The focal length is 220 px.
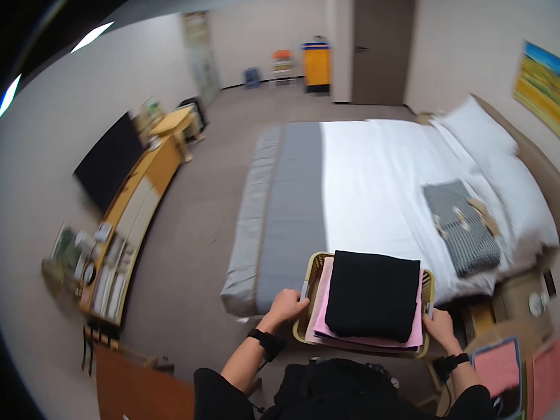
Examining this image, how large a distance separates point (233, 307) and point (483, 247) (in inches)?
49.18

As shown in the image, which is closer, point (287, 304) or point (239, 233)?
point (287, 304)

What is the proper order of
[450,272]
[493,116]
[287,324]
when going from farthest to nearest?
[493,116] → [450,272] → [287,324]

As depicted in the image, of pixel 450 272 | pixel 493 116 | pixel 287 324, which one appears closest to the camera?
pixel 287 324

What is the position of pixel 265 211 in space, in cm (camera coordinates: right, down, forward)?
(-8.3, 0.8, 124.7)

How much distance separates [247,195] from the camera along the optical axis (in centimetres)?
139.2

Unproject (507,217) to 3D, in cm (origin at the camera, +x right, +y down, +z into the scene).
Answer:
(133.5, 2.0, 79.3)

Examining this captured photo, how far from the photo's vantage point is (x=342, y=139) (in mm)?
1621

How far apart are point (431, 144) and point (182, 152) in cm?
293.3

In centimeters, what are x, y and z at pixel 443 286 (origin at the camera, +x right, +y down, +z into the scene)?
(74.6, 35.6, 77.9)

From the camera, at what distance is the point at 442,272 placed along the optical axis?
0.798 m

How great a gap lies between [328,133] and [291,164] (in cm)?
48.3

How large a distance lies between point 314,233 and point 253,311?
492mm

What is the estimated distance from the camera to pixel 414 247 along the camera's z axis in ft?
3.027

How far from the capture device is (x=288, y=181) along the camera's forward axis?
1356 millimetres

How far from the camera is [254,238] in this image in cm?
113.9

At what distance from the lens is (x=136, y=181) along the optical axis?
7.126 ft

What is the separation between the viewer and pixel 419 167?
50.34 inches

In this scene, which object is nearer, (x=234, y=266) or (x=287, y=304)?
(x=287, y=304)

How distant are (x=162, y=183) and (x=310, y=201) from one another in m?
1.988

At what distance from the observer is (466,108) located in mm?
1425

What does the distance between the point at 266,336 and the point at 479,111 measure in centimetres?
231.0
